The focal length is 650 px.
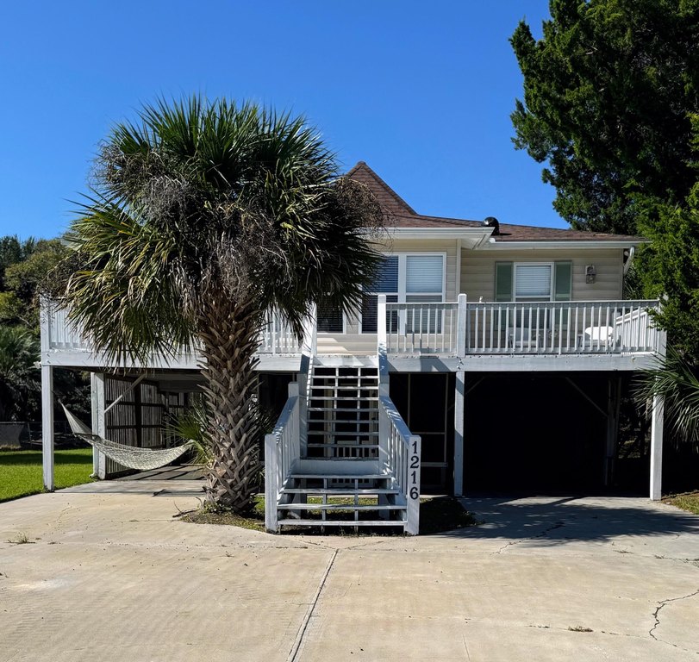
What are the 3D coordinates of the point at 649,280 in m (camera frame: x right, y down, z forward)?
(5.49, -0.92, 11.92)

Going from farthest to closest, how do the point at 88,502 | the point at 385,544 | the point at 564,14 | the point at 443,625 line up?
the point at 564,14 > the point at 88,502 > the point at 385,544 > the point at 443,625

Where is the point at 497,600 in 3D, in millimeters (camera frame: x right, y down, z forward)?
(1274, 2315, 5594)

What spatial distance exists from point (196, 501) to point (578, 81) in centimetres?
1490

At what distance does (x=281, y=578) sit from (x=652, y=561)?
4.09 meters

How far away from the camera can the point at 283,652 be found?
440cm

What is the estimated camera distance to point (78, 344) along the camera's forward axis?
40.4 feet

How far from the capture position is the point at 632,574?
6.55 meters

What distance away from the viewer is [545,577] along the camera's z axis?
6359mm

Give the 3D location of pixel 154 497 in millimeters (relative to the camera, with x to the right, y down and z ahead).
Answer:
(-3573, 3059, 11938)

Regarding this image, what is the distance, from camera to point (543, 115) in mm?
19344

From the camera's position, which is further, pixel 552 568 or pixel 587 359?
pixel 587 359

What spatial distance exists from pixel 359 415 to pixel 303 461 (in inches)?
82.6

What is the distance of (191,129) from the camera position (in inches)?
327

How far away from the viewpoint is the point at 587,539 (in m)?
8.25

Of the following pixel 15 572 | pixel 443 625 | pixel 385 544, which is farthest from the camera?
pixel 385 544

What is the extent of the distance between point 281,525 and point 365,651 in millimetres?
4303

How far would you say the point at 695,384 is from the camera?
1063 cm

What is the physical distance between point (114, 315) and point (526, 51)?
16461 mm

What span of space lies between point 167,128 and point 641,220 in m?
9.41

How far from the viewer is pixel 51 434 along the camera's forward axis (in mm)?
12641

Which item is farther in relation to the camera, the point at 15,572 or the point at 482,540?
the point at 482,540
